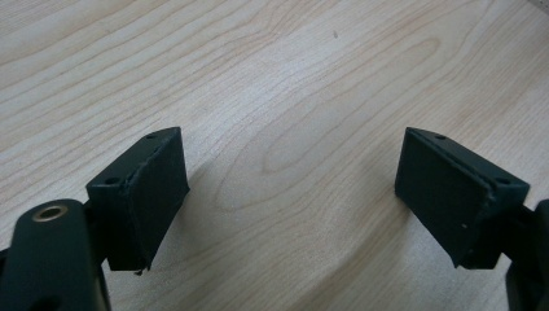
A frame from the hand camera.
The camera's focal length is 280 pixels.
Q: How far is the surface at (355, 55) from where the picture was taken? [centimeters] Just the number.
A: 13.0
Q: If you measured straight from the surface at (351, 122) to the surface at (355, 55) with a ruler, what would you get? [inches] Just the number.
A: 1.4
